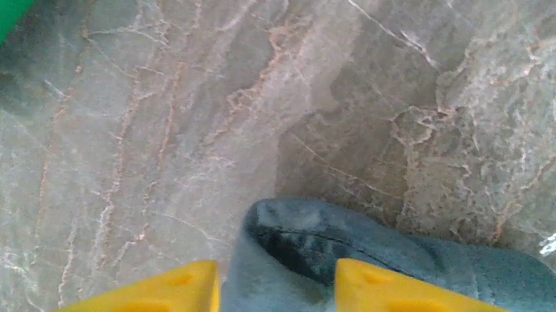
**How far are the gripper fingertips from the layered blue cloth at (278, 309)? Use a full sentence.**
The layered blue cloth at (278, 309) lies roughly 1.0 cm from the fingertips.

